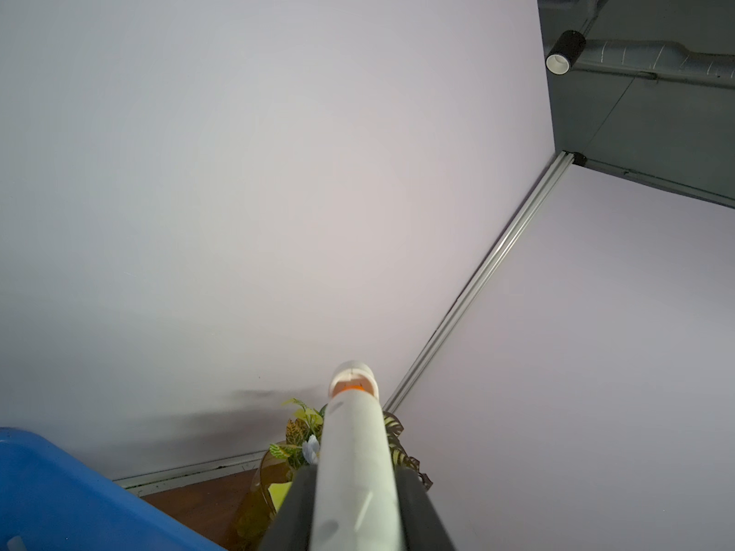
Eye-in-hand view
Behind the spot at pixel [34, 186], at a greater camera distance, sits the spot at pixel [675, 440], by 358 millimetres.
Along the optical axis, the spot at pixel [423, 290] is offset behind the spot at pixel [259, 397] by 187 millimetres.
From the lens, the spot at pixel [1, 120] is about 223 millimetres away.
